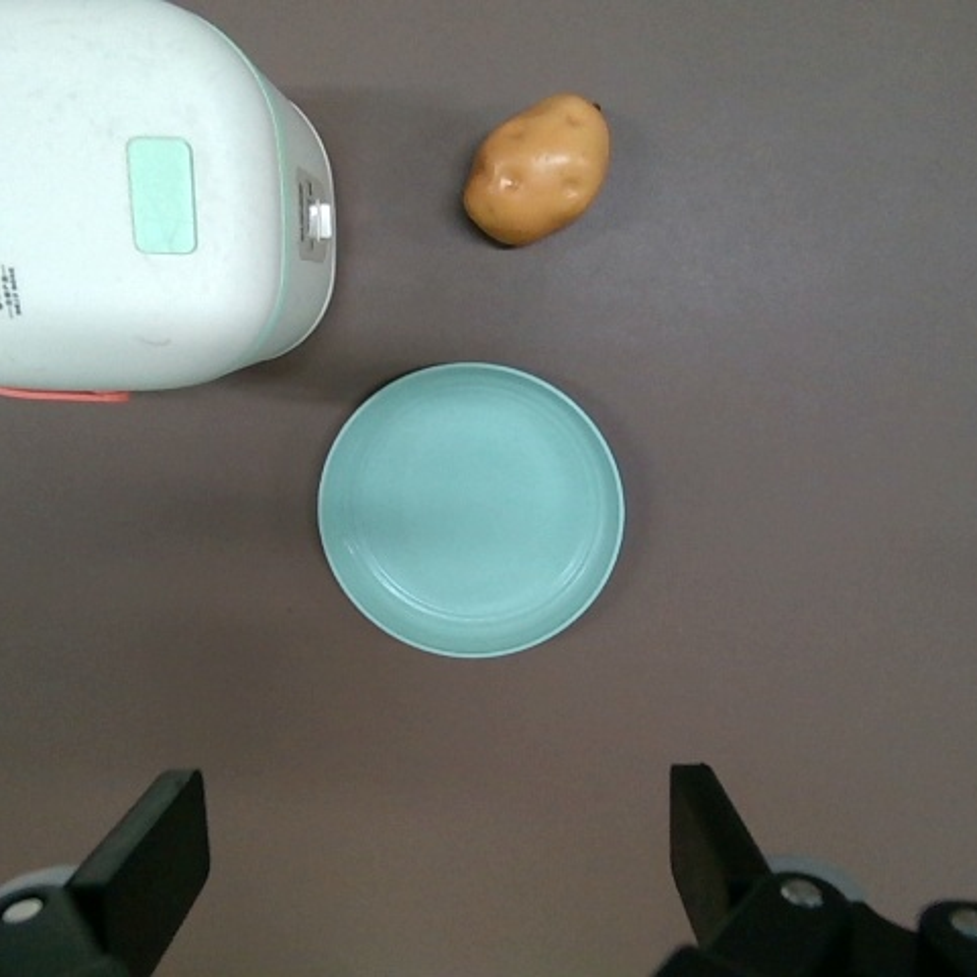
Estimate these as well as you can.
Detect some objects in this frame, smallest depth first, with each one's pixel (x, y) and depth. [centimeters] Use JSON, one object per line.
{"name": "brown potato", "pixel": [534, 176], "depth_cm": 42.8}
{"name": "turquoise plate", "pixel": [471, 509], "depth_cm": 52.2}

